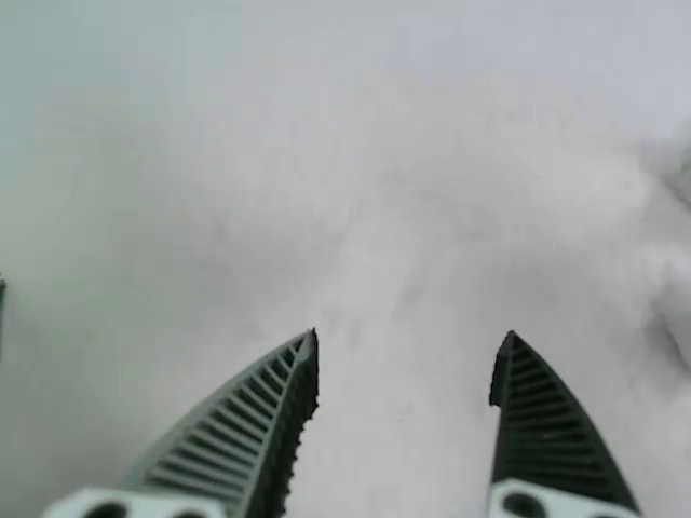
- Find the depth of point (103, 39).
- about 26.6cm
- How far back from the lens is point (19, 401)?
- about 23.0cm
- Estimate the distance that separates point (19, 401) and point (613, 420).
- about 26.5cm
